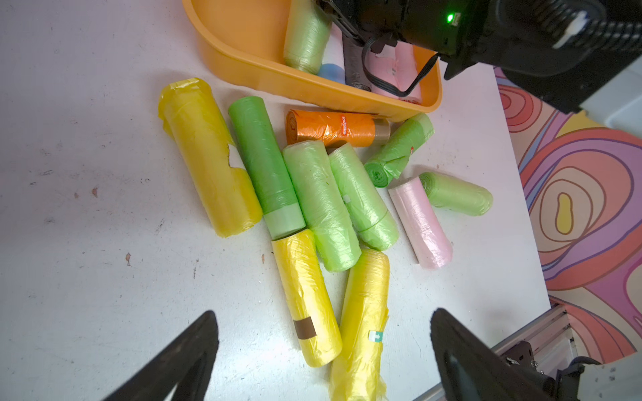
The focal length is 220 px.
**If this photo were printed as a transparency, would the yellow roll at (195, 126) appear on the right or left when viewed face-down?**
right

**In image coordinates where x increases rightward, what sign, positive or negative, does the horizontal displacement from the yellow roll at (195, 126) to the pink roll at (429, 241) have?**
positive

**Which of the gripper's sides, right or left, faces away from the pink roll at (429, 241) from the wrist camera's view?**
left

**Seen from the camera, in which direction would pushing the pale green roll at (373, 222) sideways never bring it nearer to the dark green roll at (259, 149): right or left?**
right

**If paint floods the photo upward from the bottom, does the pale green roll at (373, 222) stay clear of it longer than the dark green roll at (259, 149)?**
no

